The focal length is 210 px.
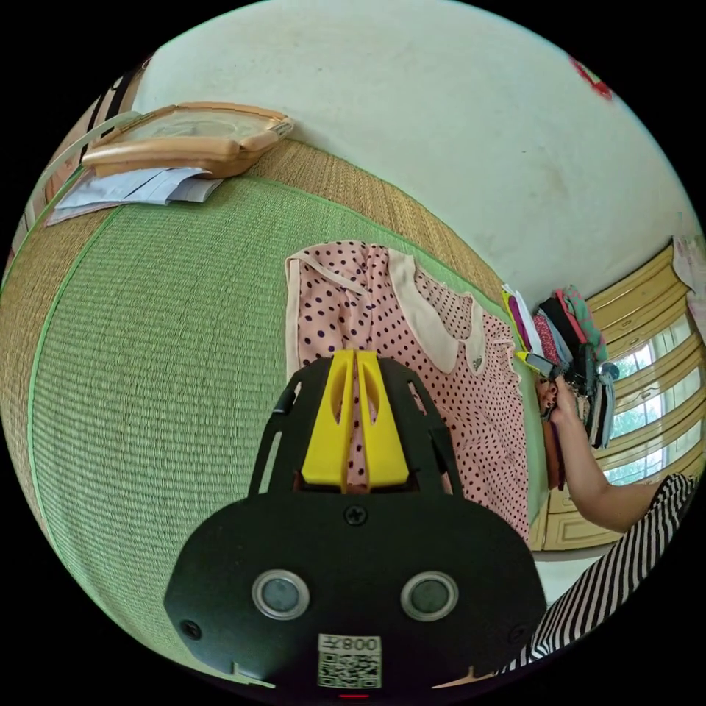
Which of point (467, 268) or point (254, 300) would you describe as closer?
point (254, 300)

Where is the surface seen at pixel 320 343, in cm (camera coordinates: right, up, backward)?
(-3.4, 1.5, -19.4)

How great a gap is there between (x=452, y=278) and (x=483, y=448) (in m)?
0.367

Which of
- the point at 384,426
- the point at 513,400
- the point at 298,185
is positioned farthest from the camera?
the point at 513,400

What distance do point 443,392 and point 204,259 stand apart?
0.327 meters

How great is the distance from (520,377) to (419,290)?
36.3 cm

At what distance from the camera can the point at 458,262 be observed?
500 mm

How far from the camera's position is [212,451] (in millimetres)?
124

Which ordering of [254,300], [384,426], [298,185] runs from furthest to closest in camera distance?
[298,185] → [254,300] → [384,426]

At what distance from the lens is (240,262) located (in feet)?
0.589

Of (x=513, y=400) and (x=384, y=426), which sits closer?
(x=384, y=426)

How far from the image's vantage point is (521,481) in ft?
1.077

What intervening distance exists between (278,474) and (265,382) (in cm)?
11.6

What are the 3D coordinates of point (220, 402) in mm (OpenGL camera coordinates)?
(-104, -33, -139)

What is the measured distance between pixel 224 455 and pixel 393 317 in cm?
23.6

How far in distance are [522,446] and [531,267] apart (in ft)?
2.768

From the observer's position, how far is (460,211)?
51.9 centimetres

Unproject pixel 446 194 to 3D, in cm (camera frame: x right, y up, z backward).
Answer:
(27.2, 49.2, -46.9)

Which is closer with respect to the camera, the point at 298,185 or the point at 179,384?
the point at 179,384

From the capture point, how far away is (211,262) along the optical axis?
0.534 ft

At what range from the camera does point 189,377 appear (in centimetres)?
13.0

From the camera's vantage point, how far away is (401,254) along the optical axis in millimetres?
303

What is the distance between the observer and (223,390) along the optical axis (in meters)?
0.142
